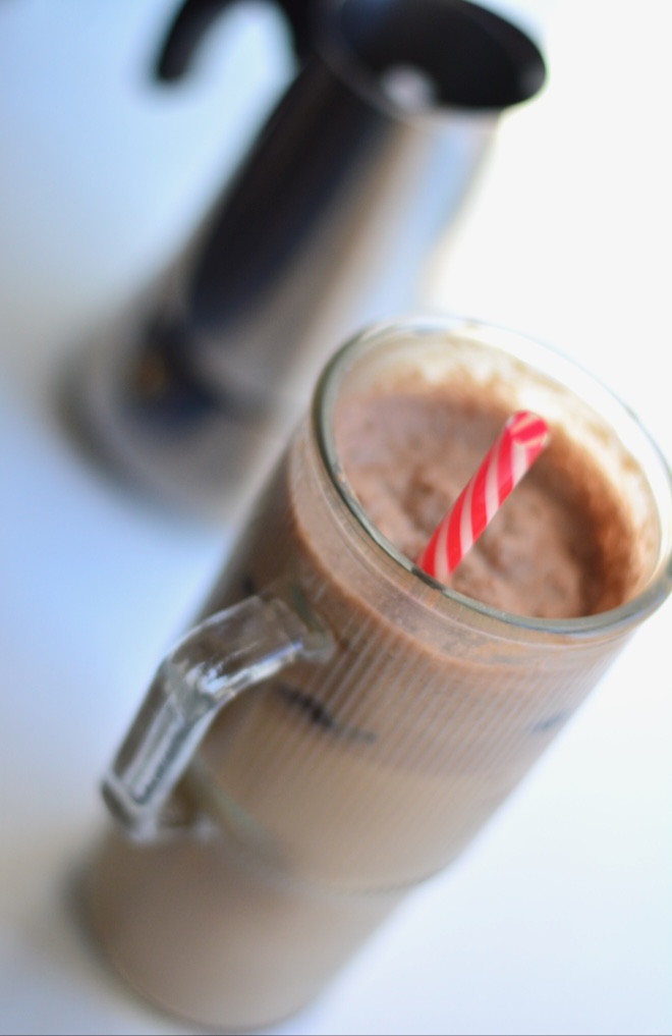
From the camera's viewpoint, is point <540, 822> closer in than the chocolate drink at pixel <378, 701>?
No.
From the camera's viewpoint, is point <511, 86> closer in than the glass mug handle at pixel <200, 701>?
No.
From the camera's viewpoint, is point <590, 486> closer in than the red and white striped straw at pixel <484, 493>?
No.
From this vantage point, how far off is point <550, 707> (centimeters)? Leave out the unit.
39.4
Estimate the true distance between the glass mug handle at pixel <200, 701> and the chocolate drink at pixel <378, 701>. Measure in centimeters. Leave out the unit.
3.8
